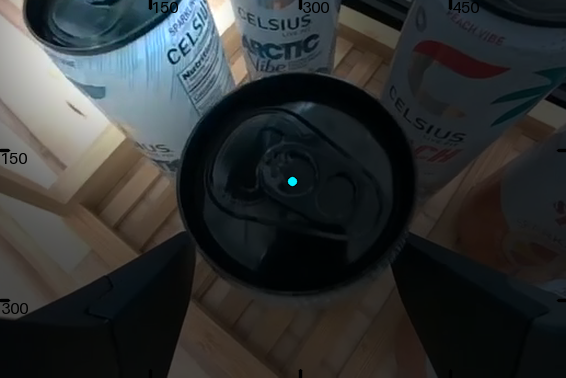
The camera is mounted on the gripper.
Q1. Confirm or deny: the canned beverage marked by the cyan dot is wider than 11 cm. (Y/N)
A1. N

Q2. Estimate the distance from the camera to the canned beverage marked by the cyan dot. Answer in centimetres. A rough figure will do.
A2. 8 cm

